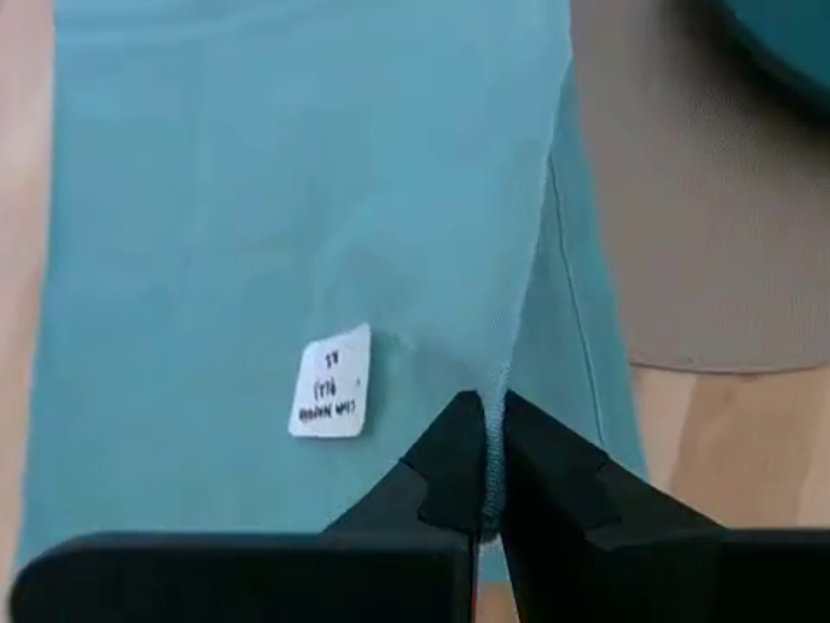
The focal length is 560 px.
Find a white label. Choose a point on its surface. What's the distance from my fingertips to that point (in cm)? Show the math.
Where the fingertips would meet: at (485, 415), depth ~ 11.0 cm
White label: at (331, 390), depth ~ 20.9 cm
Ahead = object depth - fingertip depth = 20.9 - 11.0 = 9.9 cm
Right of the fingertips ~ -4.8 cm
Down from the fingertips ~ 0.8 cm
Total distance = sqrt(ahead**2 + right**2 + down**2) = sqrt(9.9**2 + (-4.8)**2 + 0.8**2) = 11.0 cm
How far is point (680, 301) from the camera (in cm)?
21.1
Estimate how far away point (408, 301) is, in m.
0.213
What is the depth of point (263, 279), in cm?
22.2
